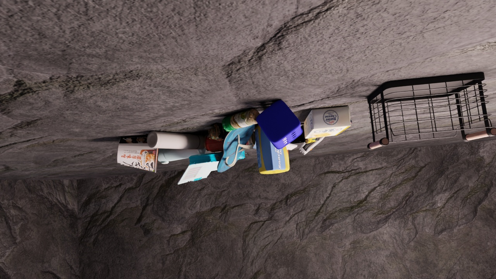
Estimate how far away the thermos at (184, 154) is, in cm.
138.7
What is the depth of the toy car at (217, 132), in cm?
109.1
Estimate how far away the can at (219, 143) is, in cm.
120.9
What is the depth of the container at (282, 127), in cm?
86.7
